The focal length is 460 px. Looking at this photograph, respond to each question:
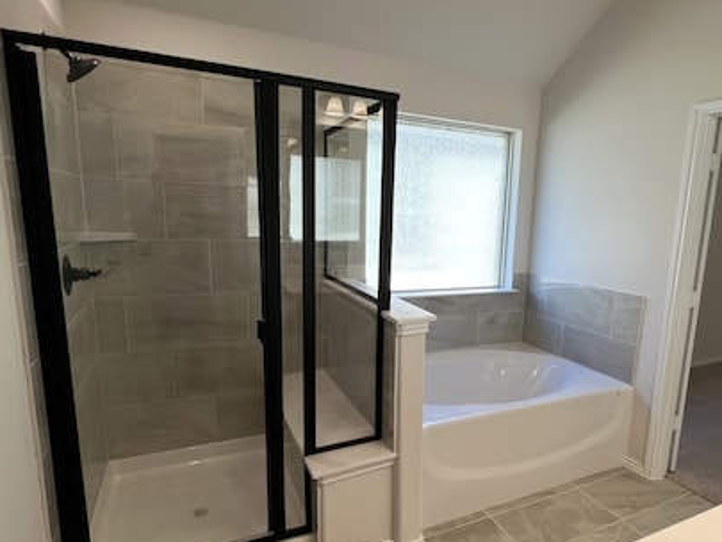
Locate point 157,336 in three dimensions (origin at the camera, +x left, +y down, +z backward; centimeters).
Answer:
(107, 37, -266)

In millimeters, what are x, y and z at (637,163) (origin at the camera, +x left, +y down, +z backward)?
(-1550, -596, -2404)

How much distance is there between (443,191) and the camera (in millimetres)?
3177

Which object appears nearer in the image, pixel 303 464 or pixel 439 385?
pixel 303 464

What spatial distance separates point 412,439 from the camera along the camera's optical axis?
1860 mm

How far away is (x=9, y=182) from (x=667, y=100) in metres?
2.74

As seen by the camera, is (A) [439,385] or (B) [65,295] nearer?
(B) [65,295]

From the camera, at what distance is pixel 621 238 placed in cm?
251

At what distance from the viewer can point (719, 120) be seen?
2.07m

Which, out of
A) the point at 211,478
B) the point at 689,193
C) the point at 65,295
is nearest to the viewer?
the point at 65,295

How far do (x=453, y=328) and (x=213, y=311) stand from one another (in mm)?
1566

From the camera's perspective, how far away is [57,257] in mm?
1575

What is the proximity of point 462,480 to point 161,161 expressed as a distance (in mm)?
2202

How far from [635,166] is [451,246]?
1272mm

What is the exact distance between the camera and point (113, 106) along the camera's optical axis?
2450mm

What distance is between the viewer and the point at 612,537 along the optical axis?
1.91 meters

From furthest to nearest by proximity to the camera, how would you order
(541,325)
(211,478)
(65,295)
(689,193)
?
(541,325), (211,478), (689,193), (65,295)

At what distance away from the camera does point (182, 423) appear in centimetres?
271

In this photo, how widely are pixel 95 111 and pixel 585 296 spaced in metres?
2.84

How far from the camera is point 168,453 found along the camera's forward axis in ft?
8.79

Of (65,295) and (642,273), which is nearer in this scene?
(65,295)

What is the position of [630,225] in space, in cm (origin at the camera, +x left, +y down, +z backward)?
(-155, -25, -245)

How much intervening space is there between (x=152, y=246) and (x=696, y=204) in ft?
9.16
